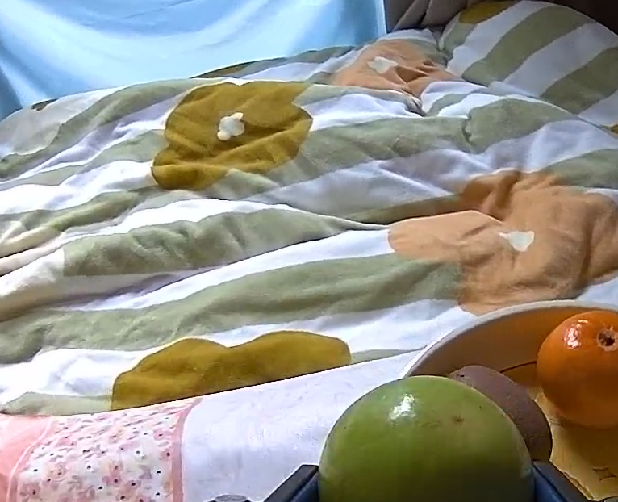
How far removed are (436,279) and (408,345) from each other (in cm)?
9.1

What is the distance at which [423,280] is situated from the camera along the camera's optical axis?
623 millimetres

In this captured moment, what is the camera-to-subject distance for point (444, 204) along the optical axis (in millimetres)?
735

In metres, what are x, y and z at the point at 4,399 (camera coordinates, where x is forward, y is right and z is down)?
(0.652, -0.379, 0.161)

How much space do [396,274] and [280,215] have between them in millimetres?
198

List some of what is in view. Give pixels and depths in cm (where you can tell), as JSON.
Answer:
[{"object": "green fruit", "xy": [423, 482], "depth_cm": 11.1}, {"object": "kiwi", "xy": [514, 406]}]

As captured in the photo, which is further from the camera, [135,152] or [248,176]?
[135,152]

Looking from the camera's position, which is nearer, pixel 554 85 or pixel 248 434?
pixel 248 434

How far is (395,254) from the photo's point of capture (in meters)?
0.654

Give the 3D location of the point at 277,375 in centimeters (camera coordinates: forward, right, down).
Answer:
(57.8, -3.2, 12.0)

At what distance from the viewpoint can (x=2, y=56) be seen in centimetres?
132.7

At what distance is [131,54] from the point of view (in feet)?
4.515

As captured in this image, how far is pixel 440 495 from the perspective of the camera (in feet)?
0.361

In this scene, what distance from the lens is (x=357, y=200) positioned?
761 millimetres

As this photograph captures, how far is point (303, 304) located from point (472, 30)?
737 millimetres

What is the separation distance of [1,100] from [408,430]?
1.580 metres

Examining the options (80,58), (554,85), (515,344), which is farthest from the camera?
(80,58)

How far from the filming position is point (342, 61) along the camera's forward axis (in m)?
1.151
